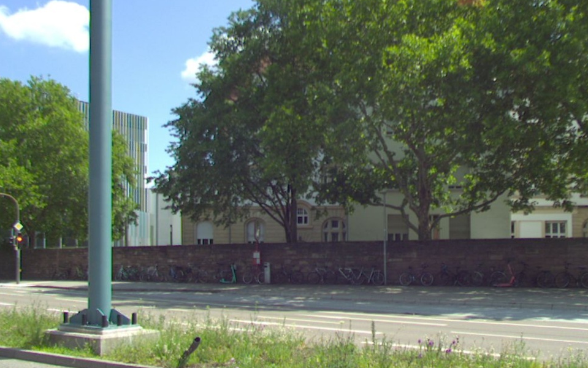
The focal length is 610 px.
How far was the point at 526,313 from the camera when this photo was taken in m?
18.2

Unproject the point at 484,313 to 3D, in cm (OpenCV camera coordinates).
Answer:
(585, 387, 1847)

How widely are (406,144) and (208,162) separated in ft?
37.2

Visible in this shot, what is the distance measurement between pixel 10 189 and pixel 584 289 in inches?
1402

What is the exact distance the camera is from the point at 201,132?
31.0m

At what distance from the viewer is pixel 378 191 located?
3229cm

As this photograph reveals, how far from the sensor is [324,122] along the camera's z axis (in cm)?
2586

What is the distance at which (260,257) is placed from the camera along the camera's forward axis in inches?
1338

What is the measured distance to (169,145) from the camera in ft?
117

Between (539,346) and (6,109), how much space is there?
47.7 meters

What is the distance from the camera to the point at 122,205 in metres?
50.0

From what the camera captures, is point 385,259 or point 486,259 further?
point 385,259

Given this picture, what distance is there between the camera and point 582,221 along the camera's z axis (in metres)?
53.8

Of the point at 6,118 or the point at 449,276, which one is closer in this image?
the point at 449,276

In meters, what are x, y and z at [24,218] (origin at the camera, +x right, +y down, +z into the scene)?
(-19.37, 2.44, 44.21)

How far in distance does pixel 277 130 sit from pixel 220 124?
6121 mm

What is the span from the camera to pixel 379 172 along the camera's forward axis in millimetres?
34715

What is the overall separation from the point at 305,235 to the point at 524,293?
3085cm

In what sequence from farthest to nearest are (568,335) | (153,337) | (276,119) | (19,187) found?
(19,187) → (276,119) → (568,335) → (153,337)

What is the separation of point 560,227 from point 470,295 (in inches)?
1373

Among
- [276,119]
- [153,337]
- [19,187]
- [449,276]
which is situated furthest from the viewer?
[19,187]

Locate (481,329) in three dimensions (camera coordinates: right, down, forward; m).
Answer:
(4.24, 3.19, 13.52)

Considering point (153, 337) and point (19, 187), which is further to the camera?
point (19, 187)
